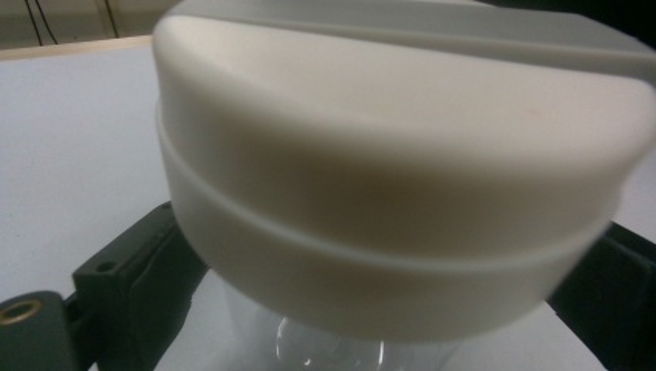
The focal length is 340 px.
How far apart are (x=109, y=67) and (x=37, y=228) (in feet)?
0.664

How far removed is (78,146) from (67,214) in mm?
66

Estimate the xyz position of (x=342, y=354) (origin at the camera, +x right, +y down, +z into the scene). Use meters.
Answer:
(0.005, 0.062, 0.123)

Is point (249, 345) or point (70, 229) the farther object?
point (70, 229)

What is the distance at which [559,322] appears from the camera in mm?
152

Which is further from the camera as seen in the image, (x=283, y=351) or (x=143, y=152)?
(x=143, y=152)

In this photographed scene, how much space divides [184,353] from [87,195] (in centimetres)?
11.4

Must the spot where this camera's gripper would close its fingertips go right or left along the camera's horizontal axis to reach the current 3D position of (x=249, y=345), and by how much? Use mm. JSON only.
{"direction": "left", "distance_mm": 40}

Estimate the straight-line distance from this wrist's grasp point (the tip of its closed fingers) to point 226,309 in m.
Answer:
0.076

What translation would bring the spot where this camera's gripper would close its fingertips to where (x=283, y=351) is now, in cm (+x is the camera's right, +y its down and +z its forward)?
(-2.6, 5.4, 1.0)

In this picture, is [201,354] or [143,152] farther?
[143,152]

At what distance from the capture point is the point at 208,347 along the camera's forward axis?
0.130m

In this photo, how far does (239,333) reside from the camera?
0.446ft

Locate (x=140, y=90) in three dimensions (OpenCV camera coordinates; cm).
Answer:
(-15.8, -8.0, 28.1)

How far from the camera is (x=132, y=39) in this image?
1.361ft

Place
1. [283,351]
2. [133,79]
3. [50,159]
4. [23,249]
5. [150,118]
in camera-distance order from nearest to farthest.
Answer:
[283,351] < [23,249] < [50,159] < [150,118] < [133,79]

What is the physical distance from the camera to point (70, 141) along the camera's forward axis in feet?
0.724

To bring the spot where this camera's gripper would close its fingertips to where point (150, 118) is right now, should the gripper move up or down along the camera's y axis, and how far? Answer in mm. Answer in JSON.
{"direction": "up", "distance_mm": 58}

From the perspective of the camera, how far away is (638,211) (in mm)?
221

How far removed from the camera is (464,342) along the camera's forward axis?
141 millimetres

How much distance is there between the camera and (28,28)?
42.43 inches

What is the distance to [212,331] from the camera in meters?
0.135

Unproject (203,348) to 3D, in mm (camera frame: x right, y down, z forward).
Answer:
(-48, 63, 130)

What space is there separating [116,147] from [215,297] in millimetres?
138

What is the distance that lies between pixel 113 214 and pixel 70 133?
94mm

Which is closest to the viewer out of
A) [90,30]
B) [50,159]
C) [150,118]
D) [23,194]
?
[23,194]

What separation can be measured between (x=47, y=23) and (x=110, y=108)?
1.248 meters
